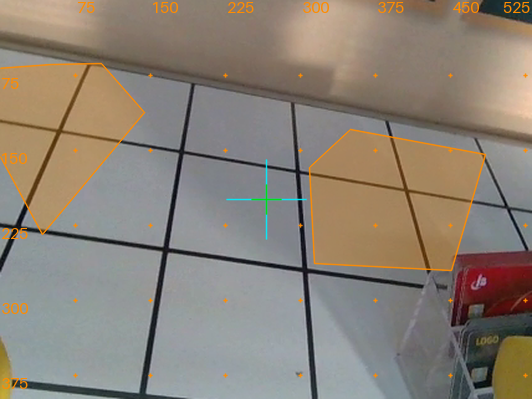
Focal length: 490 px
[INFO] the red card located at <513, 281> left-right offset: right 15.8 cm
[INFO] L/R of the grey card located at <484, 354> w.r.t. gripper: right
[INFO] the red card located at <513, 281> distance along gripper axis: 16.6 cm
